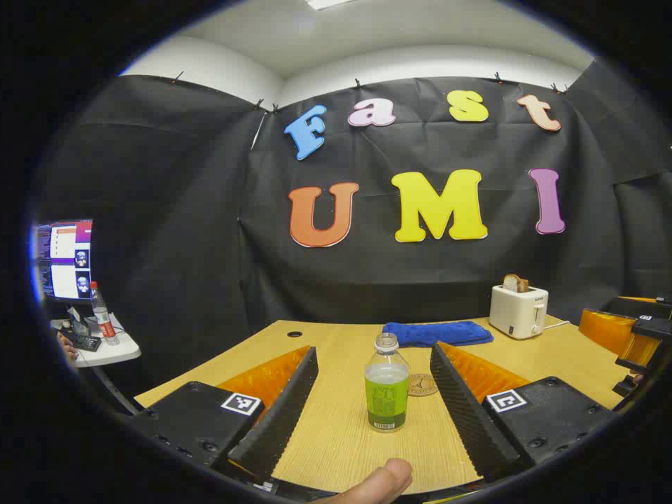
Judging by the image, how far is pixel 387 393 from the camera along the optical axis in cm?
20.3

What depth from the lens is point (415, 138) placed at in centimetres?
68.0

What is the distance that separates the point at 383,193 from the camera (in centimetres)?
71.8

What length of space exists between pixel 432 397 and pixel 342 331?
0.407 m

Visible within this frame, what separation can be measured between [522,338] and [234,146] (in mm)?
1340

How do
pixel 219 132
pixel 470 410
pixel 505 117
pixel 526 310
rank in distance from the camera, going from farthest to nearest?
pixel 219 132 → pixel 505 117 → pixel 526 310 → pixel 470 410

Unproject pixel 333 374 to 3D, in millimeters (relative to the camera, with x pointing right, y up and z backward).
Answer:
(-15, -282, -396)

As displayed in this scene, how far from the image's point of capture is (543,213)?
20.83 inches

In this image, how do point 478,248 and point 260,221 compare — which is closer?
point 478,248

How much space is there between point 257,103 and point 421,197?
106.2cm

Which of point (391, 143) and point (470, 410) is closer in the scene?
point (470, 410)

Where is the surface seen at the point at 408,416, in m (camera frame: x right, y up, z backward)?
(0.095, -0.281, -0.237)

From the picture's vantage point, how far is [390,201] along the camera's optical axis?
708mm

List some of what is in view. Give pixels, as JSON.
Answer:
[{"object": "water bottle", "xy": [386, 392]}]

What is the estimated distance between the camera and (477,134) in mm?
610

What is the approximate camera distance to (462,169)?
62.9 cm

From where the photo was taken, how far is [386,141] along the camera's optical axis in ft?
2.334

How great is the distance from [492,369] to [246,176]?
1076 millimetres
